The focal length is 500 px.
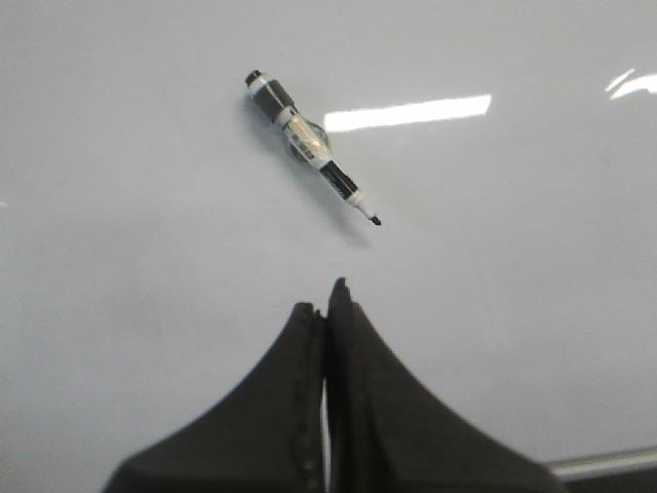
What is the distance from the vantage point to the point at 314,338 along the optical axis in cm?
10.6

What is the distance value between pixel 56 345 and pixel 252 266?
0.522ft

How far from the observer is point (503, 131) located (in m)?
0.385

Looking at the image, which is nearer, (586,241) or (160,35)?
(160,35)

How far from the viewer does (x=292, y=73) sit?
0.373 m

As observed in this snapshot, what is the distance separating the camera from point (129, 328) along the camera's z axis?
1.272 ft

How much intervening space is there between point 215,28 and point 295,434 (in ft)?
1.159

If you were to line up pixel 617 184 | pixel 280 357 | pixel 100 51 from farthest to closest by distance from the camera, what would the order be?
pixel 617 184, pixel 100 51, pixel 280 357

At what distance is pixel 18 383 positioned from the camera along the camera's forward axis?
1.271 ft

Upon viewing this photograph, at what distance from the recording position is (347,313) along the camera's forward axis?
0.110 meters

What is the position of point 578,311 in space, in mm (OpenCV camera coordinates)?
(198, 70, 404)

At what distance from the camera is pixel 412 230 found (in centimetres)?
39.0

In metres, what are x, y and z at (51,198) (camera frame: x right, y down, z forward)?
(-0.204, -0.018, 0.373)

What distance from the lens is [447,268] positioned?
39.5cm

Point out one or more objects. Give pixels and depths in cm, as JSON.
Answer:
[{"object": "whiteboard", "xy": [124, 258], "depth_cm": 38.2}, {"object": "marker", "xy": [310, 147], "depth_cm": 35.6}]

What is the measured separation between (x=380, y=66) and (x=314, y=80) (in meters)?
0.050

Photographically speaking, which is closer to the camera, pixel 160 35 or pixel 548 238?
pixel 160 35

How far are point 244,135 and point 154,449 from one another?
13.08 inches
